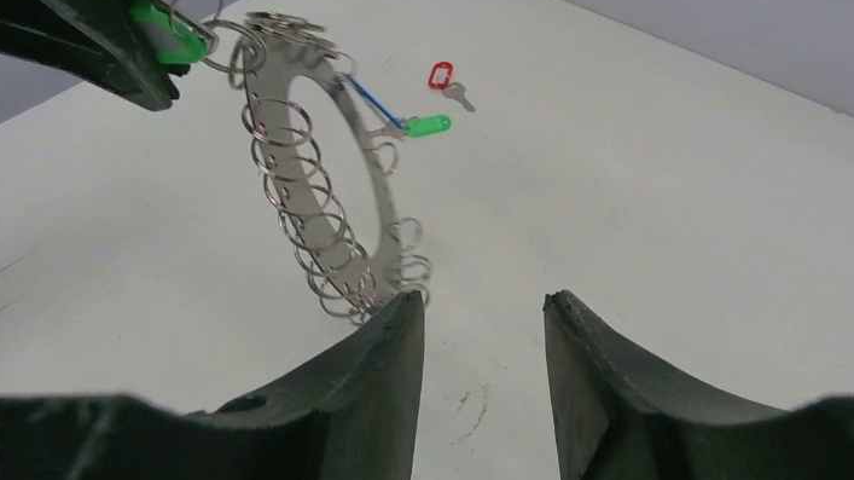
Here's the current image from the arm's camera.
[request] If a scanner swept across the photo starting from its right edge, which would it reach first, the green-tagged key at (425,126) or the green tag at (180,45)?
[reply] The green-tagged key.
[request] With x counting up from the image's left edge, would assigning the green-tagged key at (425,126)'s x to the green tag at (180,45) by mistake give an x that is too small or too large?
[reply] Too large.
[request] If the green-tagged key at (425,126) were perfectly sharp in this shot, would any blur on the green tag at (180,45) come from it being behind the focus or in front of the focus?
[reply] In front of the focus.
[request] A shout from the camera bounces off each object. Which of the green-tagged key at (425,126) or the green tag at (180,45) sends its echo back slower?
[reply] The green-tagged key.
